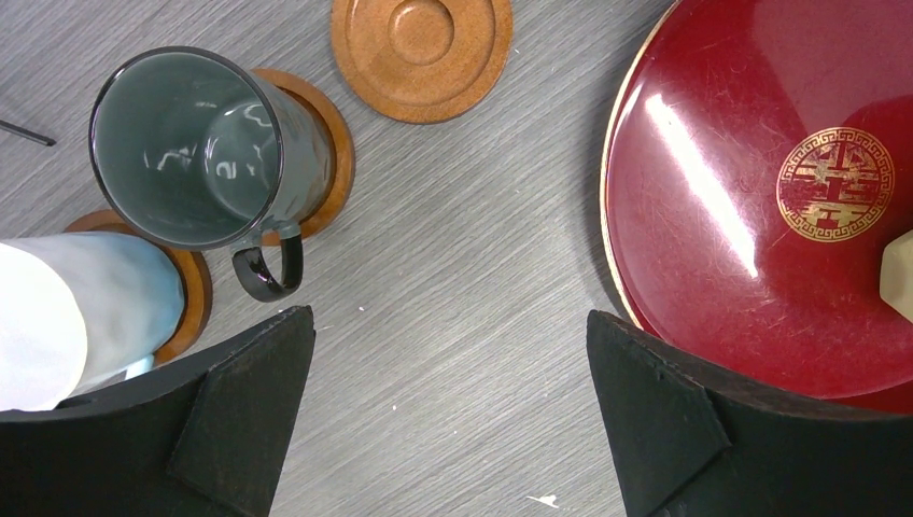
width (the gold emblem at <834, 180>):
7.0 cm.
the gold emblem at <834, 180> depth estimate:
28.5 cm.
